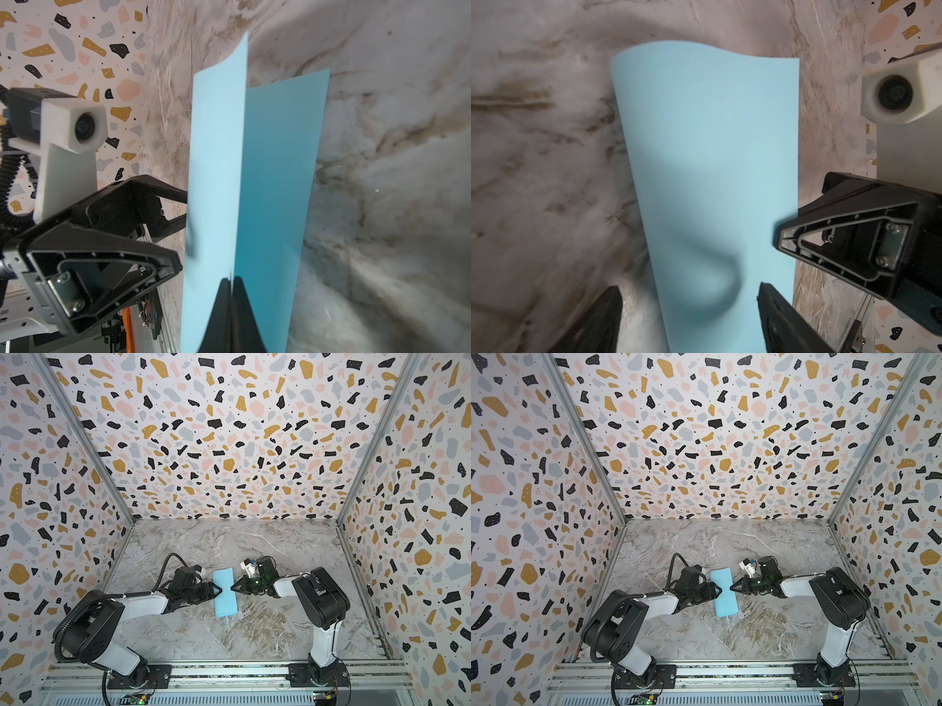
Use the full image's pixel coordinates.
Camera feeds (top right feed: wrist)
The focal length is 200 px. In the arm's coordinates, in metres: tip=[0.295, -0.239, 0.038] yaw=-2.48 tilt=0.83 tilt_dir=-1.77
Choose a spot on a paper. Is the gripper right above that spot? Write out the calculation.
Paper: pixel (706, 135)
Where the gripper would land: (671, 289)
Gap right in the picture ≈ 0.003 m
Gap up in the picture ≈ 0.071 m
Picture right, in the arm's axes = (cos(yaw), sin(yaw)) = (cos(-2.48), sin(-2.48)) = (-0.789, -0.614)
Picture up, in the arm's axes = (-sin(yaw), cos(yaw)) = (0.614, -0.789)
Move = gap right × picture right + gap up × picture up = 0.003 × (-0.789, -0.614) + 0.071 × (0.614, -0.789) = (0.041, -0.058) m
Goal = tip + move = (0.295, -0.239) + (0.041, -0.058) = (0.336, -0.297) m
Distance to move = √(0.041² + (-0.058)²) = 0.071 m
Lined up (within 0.02 m)? 0.071 ≥ 0.02, so no
